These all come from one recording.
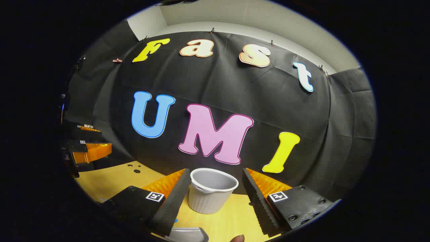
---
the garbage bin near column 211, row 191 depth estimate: 0.312 m.
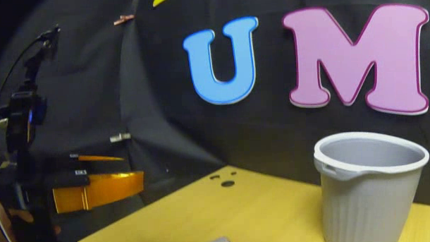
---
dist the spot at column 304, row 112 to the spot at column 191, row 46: 0.500 m.
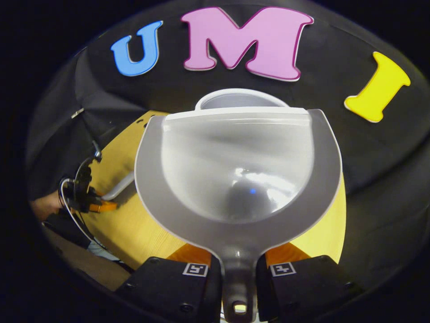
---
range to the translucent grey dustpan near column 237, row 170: 0.155 m.
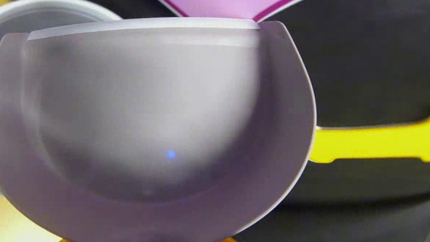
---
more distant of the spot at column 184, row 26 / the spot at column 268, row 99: The spot at column 268, row 99.
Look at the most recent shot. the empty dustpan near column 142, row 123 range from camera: 0.143 m.
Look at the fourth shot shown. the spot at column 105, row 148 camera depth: 0.136 m.
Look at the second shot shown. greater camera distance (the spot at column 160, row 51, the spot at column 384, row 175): The spot at column 160, row 51.
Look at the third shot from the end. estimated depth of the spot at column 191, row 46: 0.801 m.
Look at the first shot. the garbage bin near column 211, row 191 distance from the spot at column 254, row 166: 0.326 m.
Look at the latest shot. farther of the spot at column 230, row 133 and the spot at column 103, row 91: The spot at column 230, row 133.
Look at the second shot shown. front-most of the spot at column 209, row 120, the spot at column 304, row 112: The spot at column 304, row 112.
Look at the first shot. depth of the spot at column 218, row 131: 0.535 m.
